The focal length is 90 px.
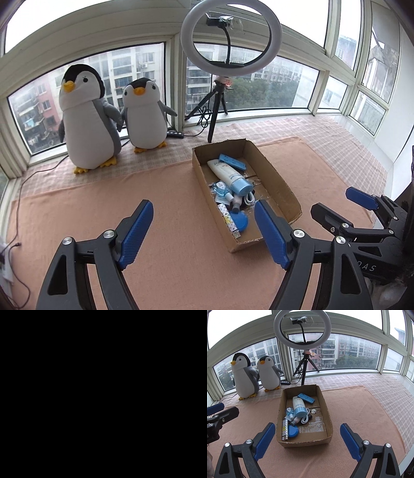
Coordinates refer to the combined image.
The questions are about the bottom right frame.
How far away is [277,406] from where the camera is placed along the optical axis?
0.40m

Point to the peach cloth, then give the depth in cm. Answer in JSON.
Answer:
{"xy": [356, 409], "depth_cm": 35.9}

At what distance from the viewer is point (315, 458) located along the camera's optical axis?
0.718 feet

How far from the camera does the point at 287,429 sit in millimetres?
271

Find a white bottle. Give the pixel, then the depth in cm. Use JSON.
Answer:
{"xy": [299, 406], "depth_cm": 32.6}

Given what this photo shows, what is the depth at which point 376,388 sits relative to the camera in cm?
47.5

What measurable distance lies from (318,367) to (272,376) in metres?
0.32

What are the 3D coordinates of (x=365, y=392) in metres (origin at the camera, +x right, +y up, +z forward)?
(0.322, 0.013, 0.442)

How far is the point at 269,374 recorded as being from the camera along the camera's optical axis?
1.463 ft

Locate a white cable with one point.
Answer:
(305, 419)

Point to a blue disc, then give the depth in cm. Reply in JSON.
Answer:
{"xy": [293, 431], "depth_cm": 27.3}

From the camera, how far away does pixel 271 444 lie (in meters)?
0.26

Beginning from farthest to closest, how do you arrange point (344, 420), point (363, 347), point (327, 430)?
point (363, 347), point (344, 420), point (327, 430)

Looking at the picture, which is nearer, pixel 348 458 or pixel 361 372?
pixel 348 458

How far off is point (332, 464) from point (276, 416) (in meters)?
0.29

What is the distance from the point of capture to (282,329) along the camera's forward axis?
0.35 meters

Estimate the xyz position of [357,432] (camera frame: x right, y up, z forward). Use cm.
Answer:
(17.5, -14.0, 27.2)

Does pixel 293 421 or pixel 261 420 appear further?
pixel 261 420

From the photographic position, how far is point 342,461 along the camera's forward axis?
0.656 feet

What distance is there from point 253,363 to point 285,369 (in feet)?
0.77

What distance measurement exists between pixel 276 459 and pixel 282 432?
0.10m

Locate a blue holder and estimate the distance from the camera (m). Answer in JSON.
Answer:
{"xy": [306, 398], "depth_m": 0.396}

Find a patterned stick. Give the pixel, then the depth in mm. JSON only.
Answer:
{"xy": [285, 427], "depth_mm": 275}
